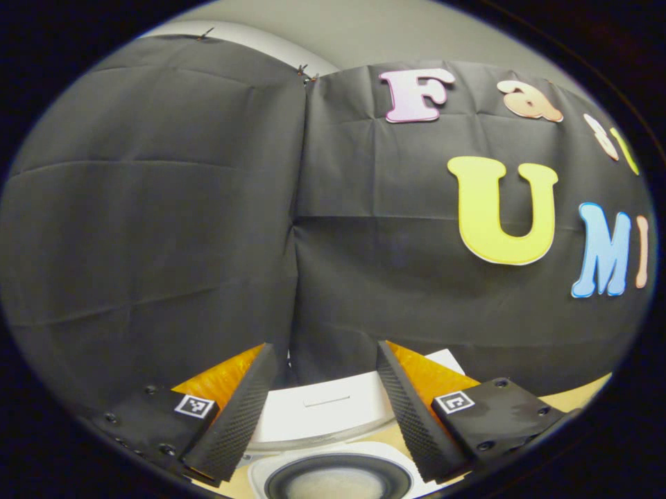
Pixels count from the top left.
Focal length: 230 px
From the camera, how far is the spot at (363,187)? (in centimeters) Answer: Looks like 72.4 centimeters.
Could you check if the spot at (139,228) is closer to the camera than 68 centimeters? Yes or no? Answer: Yes
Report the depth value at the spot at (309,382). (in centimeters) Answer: Estimated at 83.6 centimeters.
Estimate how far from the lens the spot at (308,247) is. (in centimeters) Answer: About 84.1 centimeters from the camera.
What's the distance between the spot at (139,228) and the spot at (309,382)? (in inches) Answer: Estimated: 37.4 inches.
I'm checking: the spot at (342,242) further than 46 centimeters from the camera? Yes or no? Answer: Yes
